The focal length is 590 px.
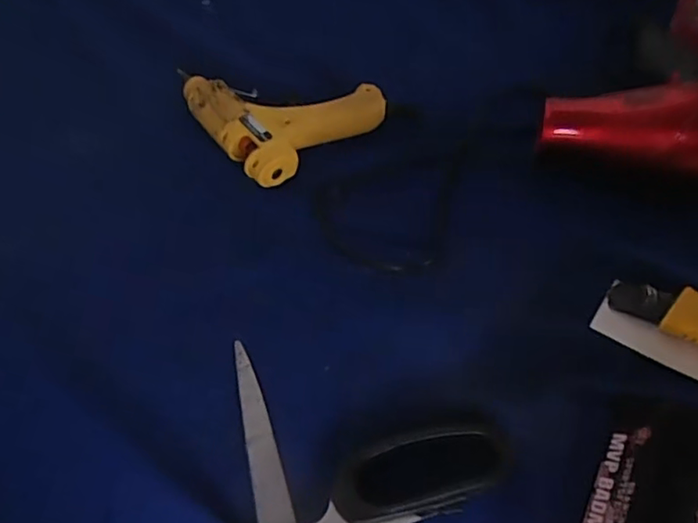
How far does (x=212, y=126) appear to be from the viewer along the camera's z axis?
14.98 inches

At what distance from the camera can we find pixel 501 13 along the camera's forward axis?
48.8 cm

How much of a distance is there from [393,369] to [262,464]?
84mm

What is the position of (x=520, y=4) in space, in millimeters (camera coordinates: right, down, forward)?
(144, -216, 493)

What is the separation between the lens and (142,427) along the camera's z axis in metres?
0.29

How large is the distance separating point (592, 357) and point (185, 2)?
0.41 m

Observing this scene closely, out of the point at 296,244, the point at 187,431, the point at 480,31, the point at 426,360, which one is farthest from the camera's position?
the point at 480,31

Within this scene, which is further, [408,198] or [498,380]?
[408,198]

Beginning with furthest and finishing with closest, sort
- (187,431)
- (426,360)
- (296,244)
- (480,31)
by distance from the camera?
(480,31) → (296,244) → (426,360) → (187,431)

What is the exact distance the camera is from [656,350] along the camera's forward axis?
1.052 ft

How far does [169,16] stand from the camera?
48.0cm

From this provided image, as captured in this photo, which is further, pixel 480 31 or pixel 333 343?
pixel 480 31

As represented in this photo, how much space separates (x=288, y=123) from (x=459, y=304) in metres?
0.16

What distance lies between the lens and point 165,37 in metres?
0.47

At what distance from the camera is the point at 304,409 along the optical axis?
298 millimetres

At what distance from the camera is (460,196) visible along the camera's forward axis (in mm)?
382

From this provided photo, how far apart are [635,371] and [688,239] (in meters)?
0.10

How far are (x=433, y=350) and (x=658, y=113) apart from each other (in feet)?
0.66

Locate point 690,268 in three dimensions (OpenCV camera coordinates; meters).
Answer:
(0.202, 0.004, 0.348)

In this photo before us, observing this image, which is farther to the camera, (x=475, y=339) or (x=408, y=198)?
(x=408, y=198)

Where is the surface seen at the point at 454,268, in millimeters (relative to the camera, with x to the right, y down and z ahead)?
(64, 4, 357)

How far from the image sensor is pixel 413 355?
322 millimetres

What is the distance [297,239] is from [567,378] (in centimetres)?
17.1
